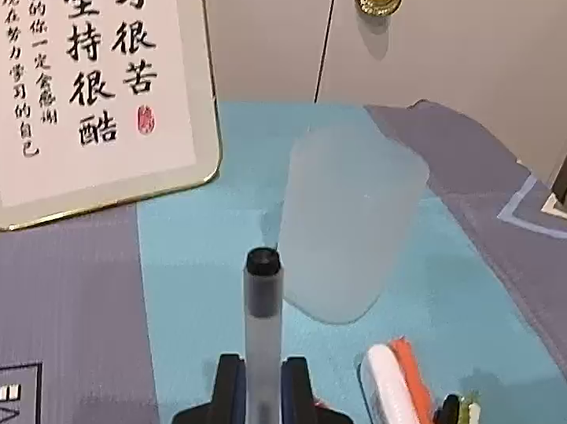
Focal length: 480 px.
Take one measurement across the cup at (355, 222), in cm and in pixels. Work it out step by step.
Actual size: about 7.4 cm
Opposite edges: (284, 193), (406, 243)
Size in pixels = sqrt((406 - 284)^2 + (243 - 193)^2) = 132 px
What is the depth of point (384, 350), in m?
0.246
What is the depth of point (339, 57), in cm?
65.2
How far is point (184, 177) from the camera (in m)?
0.364
